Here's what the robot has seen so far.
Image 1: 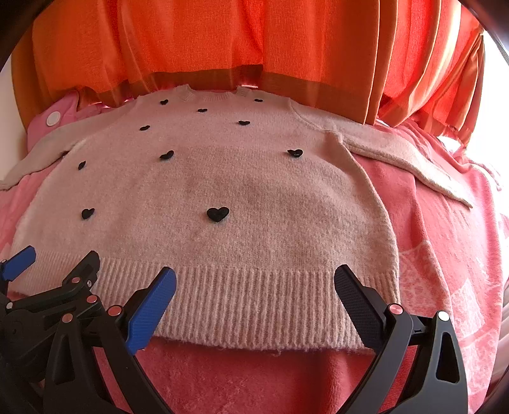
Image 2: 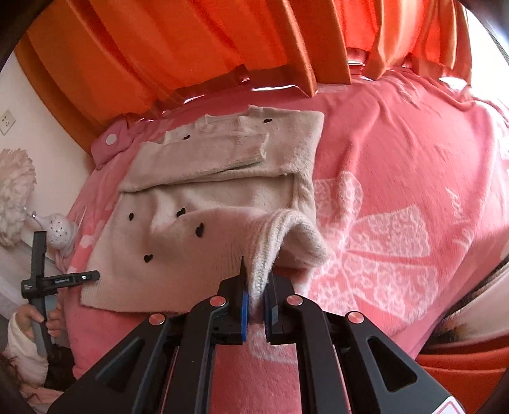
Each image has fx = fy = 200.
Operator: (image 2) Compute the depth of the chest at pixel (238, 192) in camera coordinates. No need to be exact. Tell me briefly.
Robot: Estimated at 25 centimeters.
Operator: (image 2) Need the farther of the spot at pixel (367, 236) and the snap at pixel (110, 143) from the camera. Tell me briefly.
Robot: It's the snap at pixel (110, 143).
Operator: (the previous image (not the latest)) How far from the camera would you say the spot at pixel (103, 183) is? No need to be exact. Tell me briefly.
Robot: Looks like 20 centimeters.
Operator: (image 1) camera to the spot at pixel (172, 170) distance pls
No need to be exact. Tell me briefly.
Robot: Looks like 21 centimeters.
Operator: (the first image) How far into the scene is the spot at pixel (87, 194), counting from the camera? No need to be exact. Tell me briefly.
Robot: 18 centimeters, roughly.
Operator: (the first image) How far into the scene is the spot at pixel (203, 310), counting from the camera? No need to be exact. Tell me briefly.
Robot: The spot at pixel (203, 310) sits about 12 centimeters away.
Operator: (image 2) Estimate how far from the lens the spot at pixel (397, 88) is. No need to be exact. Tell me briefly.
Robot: I'd estimate 35 centimeters.
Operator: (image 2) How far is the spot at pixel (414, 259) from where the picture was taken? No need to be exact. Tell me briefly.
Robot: The camera is 19 centimeters from the spot at pixel (414, 259).
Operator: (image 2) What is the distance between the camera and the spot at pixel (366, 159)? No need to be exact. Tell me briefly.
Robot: 30 centimeters or so.
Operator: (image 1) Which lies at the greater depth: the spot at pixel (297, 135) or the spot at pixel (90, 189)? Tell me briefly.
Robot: Looks like the spot at pixel (297, 135).
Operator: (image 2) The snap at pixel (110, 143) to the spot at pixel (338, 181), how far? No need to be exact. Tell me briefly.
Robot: Best guess: 78 centimeters.
